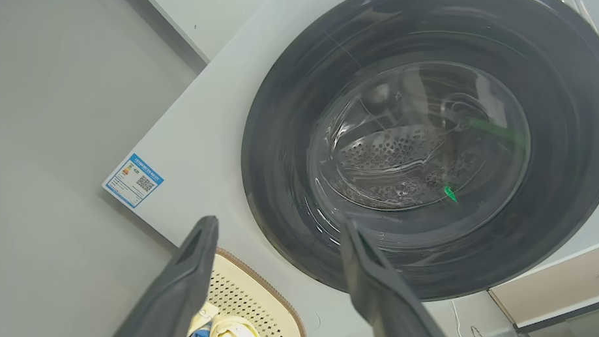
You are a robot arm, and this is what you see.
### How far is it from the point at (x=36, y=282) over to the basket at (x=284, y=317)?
The distance is about 0.398 m.

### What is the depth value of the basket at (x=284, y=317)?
About 0.585 m.

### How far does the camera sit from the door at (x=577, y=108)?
About 0.393 m from the camera.

